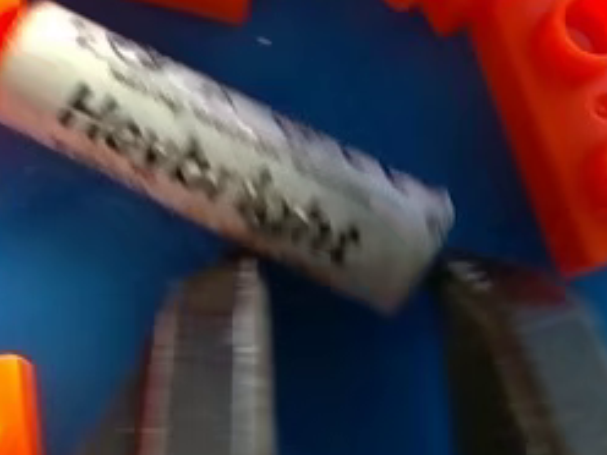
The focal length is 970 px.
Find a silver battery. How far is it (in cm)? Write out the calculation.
Position in the image: (243, 172)
Edge pixels: (3, 53), (430, 261)
Size in the image = sqrt((430 - 3)^2 + (261 - 53)^2) = 475 px
Real size ≈ 4.6 cm
Distance = focal length * real size / size in the image = 970 * 4.6 / 475 = 9.4 cm
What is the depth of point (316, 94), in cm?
10.8
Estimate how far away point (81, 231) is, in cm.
10.4
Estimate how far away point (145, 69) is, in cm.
9.6
